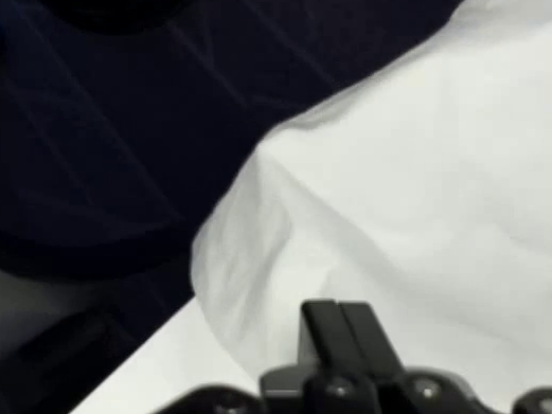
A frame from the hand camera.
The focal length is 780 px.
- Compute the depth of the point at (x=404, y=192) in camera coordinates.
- 8.3 inches.
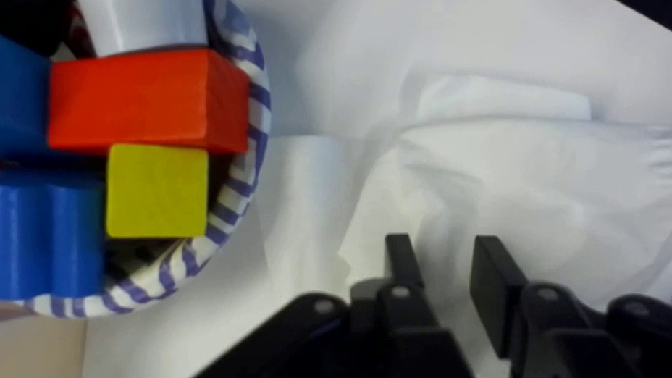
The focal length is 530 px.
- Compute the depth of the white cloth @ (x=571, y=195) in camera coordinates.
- 7.1 inches.
